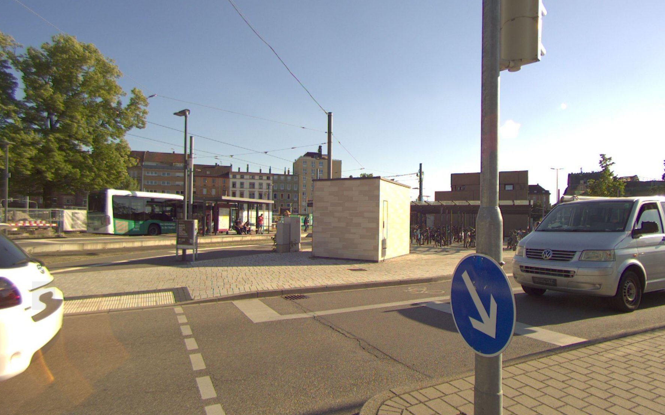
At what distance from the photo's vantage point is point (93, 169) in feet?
129

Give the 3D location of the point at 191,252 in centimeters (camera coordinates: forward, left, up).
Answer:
(1169, 445, -139)

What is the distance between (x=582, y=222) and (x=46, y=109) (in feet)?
181

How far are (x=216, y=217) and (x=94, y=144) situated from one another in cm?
2447

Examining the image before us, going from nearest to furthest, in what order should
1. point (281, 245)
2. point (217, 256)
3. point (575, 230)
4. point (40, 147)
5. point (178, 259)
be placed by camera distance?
point (575, 230) < point (178, 259) < point (217, 256) < point (281, 245) < point (40, 147)

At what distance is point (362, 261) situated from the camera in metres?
12.2

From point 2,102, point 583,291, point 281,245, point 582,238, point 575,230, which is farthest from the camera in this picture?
point 2,102

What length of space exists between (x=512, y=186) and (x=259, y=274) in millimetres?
43177

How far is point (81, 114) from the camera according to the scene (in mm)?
39854

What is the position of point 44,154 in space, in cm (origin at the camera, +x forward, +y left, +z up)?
(3698, 2849, 507)

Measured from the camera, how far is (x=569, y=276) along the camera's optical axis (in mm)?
6340

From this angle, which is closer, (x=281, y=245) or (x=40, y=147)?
(x=281, y=245)

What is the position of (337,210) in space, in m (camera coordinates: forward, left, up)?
(13.45, -0.20, -0.11)

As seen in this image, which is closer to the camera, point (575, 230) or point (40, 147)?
point (575, 230)

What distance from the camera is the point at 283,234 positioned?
1535cm

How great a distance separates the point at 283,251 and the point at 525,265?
30.4 feet

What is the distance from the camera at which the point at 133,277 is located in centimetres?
856

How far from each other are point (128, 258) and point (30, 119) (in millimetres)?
43827

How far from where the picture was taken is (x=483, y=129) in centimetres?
226

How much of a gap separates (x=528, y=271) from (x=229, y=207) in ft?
97.0

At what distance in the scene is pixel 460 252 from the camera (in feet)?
7.54

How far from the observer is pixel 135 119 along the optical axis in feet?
158

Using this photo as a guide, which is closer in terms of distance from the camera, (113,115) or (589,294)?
(589,294)
